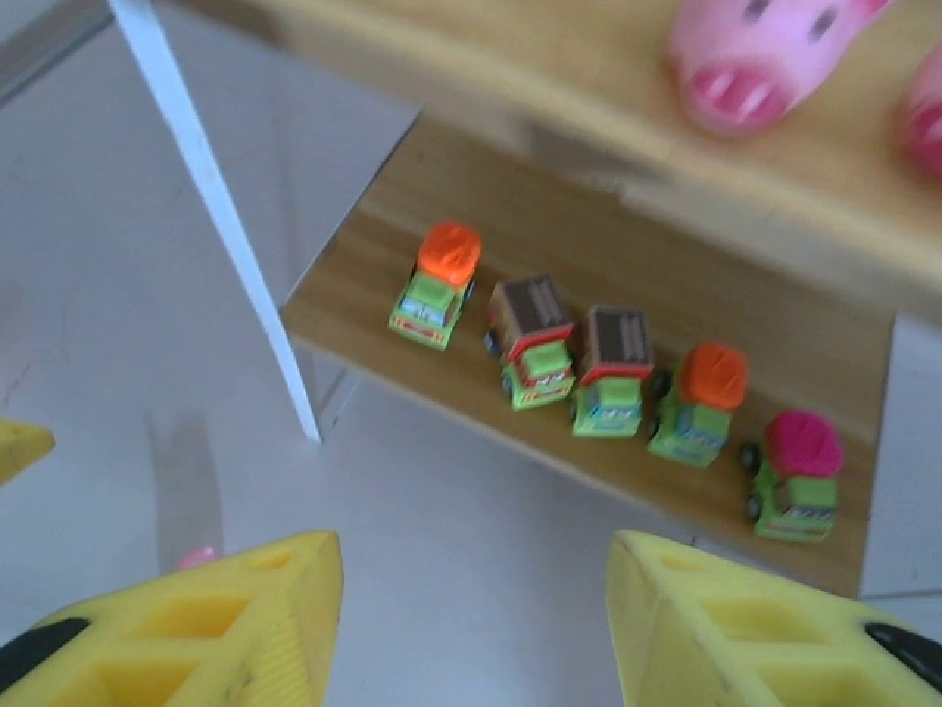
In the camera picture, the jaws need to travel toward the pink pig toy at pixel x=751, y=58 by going up.
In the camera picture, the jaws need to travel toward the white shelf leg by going up.
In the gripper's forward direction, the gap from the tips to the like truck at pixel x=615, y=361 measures 15 cm.
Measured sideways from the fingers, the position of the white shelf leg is 7 cm to the left.
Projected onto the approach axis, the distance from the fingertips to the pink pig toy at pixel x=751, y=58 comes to 4 cm.
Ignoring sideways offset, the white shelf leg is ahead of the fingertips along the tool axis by 8 cm.
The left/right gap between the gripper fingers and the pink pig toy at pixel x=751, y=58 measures 5 cm to the right.
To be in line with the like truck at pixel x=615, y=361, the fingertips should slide 6 cm to the right.
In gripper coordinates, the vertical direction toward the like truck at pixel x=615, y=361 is down.
